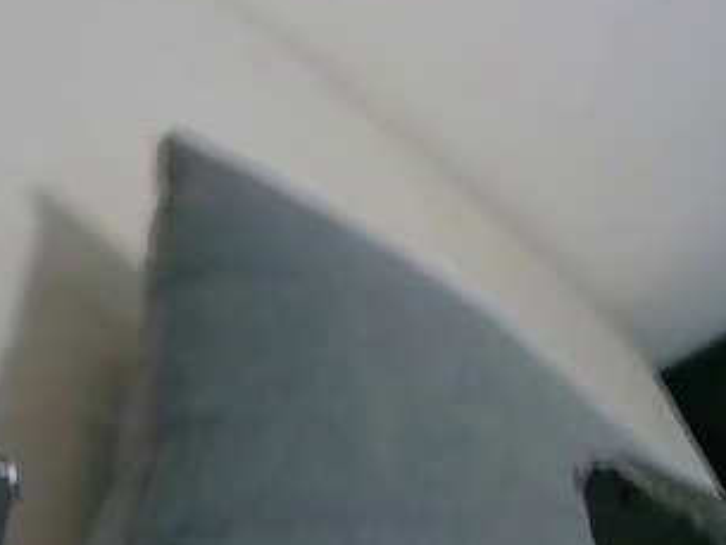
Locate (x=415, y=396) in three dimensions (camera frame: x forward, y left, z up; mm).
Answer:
(262, -13, -33)

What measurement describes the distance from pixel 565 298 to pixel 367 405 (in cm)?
80.0

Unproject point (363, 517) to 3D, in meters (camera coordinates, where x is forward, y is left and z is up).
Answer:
(0.217, 0.000, -0.055)

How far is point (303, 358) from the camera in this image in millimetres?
252

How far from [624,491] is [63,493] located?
209 mm

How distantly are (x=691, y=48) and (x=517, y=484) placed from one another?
0.814m

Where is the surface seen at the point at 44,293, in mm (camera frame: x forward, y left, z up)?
(332, 112, -7)

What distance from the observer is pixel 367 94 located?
2.936 ft

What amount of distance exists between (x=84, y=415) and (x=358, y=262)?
100 mm

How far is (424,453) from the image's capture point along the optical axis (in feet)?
0.803

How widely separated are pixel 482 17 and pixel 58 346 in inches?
26.15

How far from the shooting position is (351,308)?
10.96 inches

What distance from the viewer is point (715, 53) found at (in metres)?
0.994

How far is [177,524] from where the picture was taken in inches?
8.30

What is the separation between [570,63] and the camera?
0.957m

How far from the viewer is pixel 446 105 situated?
95.5cm

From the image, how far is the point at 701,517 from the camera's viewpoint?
90 millimetres
